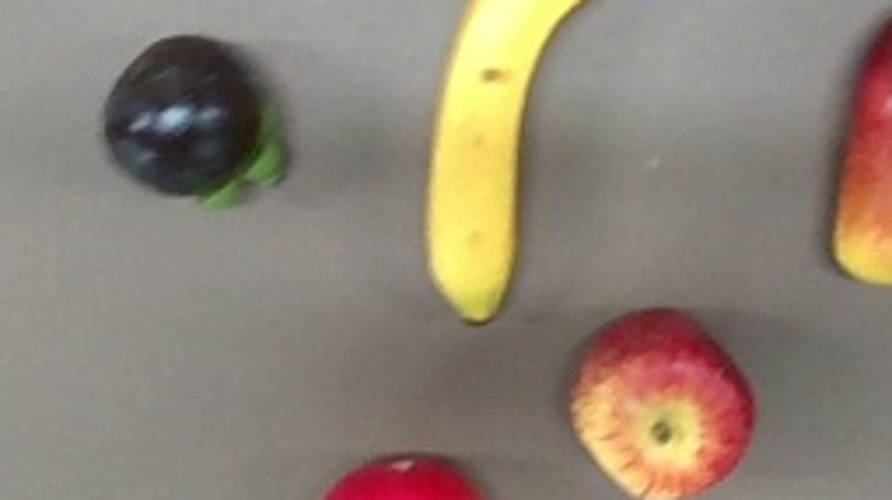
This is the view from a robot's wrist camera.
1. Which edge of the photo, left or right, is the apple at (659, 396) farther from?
left
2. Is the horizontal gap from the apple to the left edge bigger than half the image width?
yes
